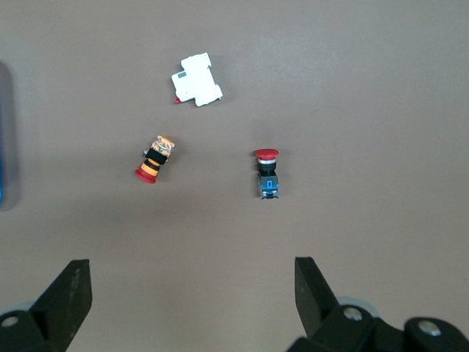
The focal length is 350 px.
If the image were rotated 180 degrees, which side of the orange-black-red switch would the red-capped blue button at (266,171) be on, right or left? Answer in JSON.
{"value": "left"}
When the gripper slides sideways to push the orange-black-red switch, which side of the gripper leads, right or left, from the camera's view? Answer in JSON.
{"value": "left"}
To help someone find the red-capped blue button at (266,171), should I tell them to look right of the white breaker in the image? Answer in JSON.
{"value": "yes"}
